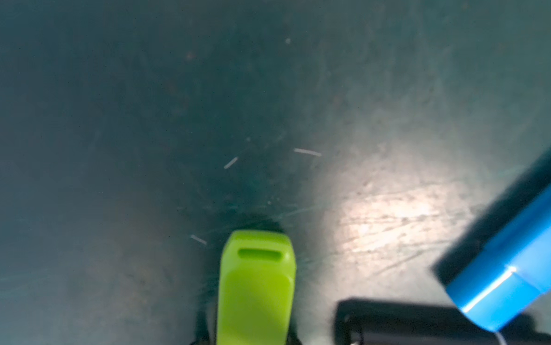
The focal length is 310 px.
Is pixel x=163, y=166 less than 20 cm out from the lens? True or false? true
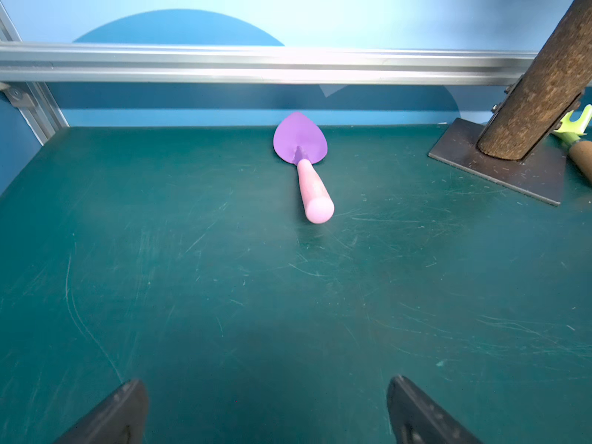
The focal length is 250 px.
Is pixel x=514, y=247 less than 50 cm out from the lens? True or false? true
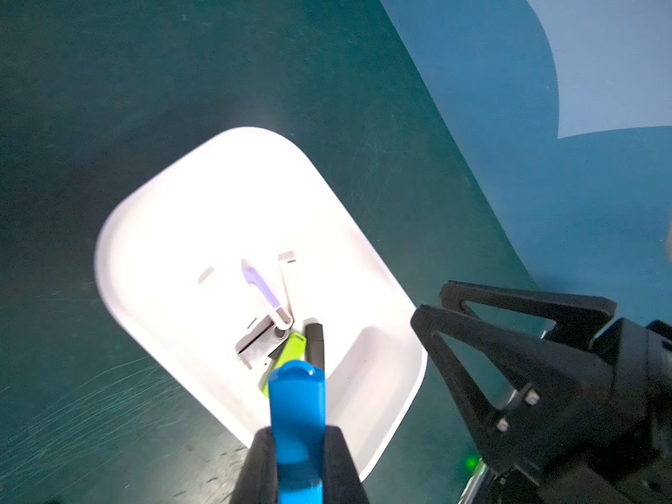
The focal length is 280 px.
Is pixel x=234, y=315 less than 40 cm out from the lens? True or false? true
